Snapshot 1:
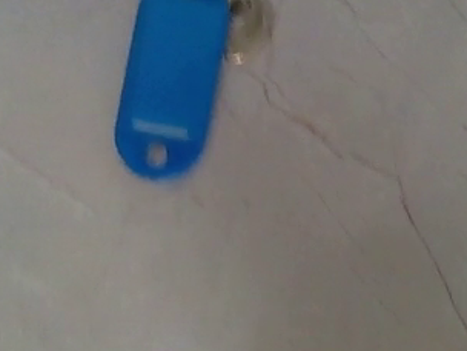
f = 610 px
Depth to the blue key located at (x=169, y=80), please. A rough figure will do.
5in.
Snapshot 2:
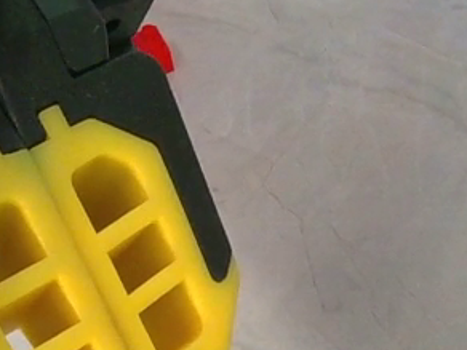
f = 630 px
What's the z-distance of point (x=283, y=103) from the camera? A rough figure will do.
17in.
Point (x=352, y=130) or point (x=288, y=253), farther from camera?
Point (x=352, y=130).
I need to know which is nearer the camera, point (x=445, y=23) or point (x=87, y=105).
Point (x=87, y=105).
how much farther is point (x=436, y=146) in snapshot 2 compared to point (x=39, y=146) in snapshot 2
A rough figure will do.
12in.
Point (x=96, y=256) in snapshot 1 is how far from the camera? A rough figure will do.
6in.
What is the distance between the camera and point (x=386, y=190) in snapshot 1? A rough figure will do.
5in.
